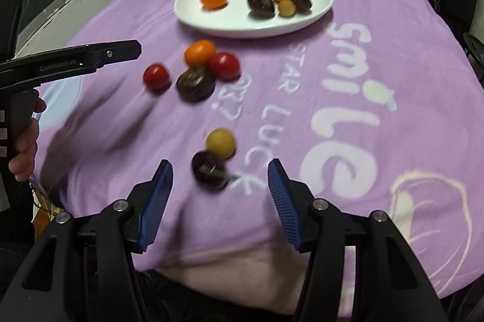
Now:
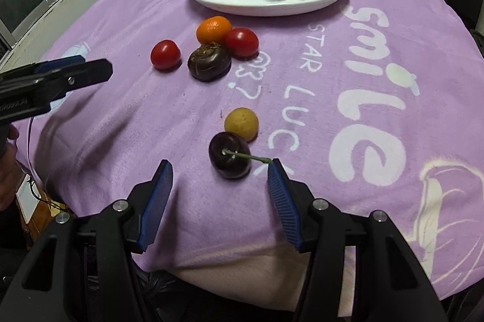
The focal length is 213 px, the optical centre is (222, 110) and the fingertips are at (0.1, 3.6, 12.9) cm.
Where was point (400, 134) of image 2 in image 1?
[373, 149]
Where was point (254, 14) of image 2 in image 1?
[239, 37]
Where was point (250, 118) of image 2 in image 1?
[228, 138]
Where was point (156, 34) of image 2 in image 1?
[149, 55]
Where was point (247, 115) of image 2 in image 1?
[224, 136]
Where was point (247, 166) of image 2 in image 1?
[223, 180]
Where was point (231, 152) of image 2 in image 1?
[208, 168]
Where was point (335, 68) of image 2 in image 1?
[312, 87]
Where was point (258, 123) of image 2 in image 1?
[236, 142]
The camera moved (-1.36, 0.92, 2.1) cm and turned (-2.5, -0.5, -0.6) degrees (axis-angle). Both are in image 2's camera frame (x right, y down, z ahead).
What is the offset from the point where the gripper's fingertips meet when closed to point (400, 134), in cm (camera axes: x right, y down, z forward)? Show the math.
Same point in image 1: (373, 149)
Lens distortion: too large to triangulate
Depth by eye ≈ 12.6 cm
Right of the camera ≈ 14.4 cm
Down from the camera ≈ 1.9 cm
From the fingertips = (right, down, depth) - fingertips = (14.4, 1.9, 12.6) - (0.1, 3.6, 12.9) = (14.3, -1.7, -0.3) cm
Between the fingers? no
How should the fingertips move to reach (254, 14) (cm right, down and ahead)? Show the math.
Same point in image 1: (239, 37)
Lens distortion: too large to triangulate
Depth by eye ≈ 22.2 cm
Right of the camera ≈ 3.7 cm
Down from the camera ≈ -10.9 cm
From the fingertips = (right, down, depth) - fingertips = (3.7, -10.9, 22.2) - (0.1, 3.6, 12.9) = (3.6, -14.5, 9.3) cm
Between the fingers? no
